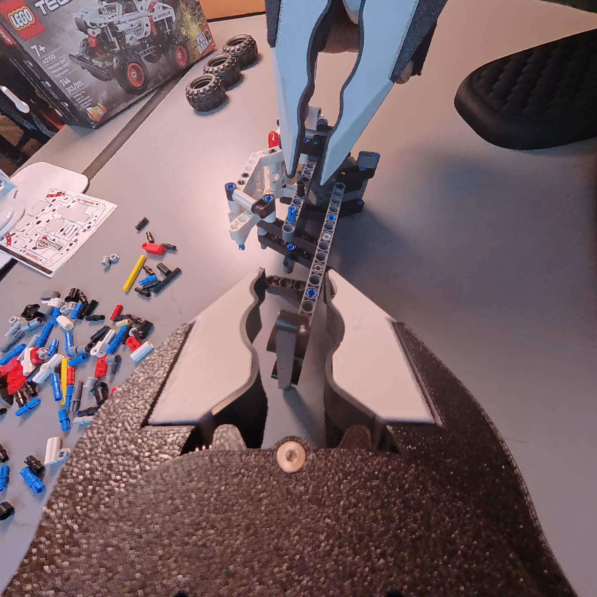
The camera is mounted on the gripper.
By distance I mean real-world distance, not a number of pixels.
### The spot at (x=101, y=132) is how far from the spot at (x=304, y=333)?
about 51.3 cm

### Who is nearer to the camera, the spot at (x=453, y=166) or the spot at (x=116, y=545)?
the spot at (x=116, y=545)

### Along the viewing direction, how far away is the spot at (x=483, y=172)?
about 21.9 cm

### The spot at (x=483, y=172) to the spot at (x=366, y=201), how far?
about 10.2 cm

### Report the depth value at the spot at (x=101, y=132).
about 39.9 cm

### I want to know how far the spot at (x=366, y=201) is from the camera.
about 23.1 cm

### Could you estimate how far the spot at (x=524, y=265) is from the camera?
about 17.7 cm

